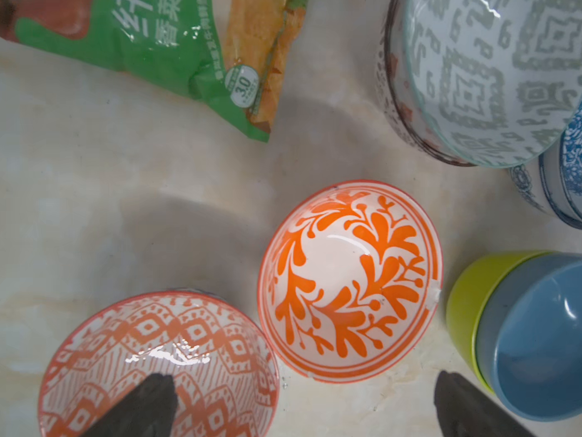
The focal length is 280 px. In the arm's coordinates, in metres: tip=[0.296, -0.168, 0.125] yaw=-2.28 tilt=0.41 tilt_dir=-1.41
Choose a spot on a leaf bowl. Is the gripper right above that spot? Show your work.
Leaf bowl: at (350, 277)
Where the gripper would land: (265, 302)
Gap right in the picture ≈ 0.069 m
Gap up in the picture ≈ -0.008 m (measured parallel to the ground, though from here the point appears above the landing spot)
Picture right, in the arm's axes = (cos(yaw), sin(yaw)) = (cos(-2.28), sin(-2.28)) = (-0.651, -0.759)
Picture up, in the arm's axes = (-sin(yaw), cos(yaw)) = (0.759, -0.651)
Move = gap right × picture right + gap up × picture up = 0.069 × (-0.651, -0.759) + (-0.008) × (0.759, -0.651) = (-0.051, -0.047) m
Goal = tip + move = (0.296, -0.168) + (-0.051, -0.047) = (0.245, -0.215) m
Distance to move = √((-0.051)² + (-0.047)²) = 0.069 m
Lined up (within 0.02 m)? 0.069 ≥ 0.02, so no
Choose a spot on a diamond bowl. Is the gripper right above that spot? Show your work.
Diamond bowl: at (158, 348)
Where the gripper would land: (265, 302)
Gap right in the picture ≈ -0.066 m
Gap up in the picture ≈ -0.046 m
Picture right, in the arm's axes = (cos(yaw), sin(yaw)) = (cos(-2.28), sin(-2.28)) = (-0.651, -0.759)
Picture up, in the arm's axes = (-sin(yaw), cos(yaw)) = (0.759, -0.651)
Move = gap right × picture right + gap up × picture up = -0.066 × (-0.651, -0.759) + (-0.046) × (0.759, -0.651) = (0.008, 0.080) m
Goal = tip + move = (0.296, -0.168) + (0.008, 0.080) = (0.304, -0.088) m
Distance to move = √(0.008² + 0.080²) = 0.080 m
Lined up (within 0.02 m)? 0.080 ≥ 0.02, so no
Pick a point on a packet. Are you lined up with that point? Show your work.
Packet: at (145, 43)
Where the gripper would land: (265, 302)
Gap right in the picture ≈ -0.053 m
Gap up in the picture ≈ 0.122 m
Picture right, in the arm's axes = (cos(yaw), sin(yaw)) = (cos(-2.28), sin(-2.28)) = (-0.651, -0.759)
Picture up, in the arm's axes = (-sin(yaw), cos(yaw)) = (0.759, -0.651)
Move = gap right × picture right + gap up × picture up = -0.053 × (-0.651, -0.759) + 0.122 × (0.759, -0.651) = (0.127, -0.039) m
Goal = tip + move = (0.296, -0.168) + (0.127, -0.039) = (0.423, -0.207) m
Distance to move = √(0.127² + (-0.039)²) = 0.133 m
Lined up (within 0.02 m)? 0.133 ≥ 0.02, so no
